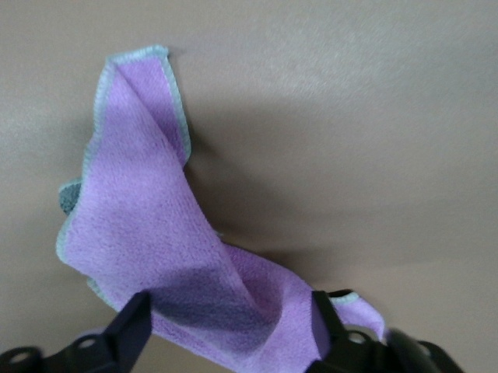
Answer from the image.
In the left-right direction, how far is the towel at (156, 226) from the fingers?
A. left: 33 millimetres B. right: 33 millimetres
A
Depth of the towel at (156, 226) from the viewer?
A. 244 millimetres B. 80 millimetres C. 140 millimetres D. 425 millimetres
C
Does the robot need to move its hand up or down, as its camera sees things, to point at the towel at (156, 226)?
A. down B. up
B
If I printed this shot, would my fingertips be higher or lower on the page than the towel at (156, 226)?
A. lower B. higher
A
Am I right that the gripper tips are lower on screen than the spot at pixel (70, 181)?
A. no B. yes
B
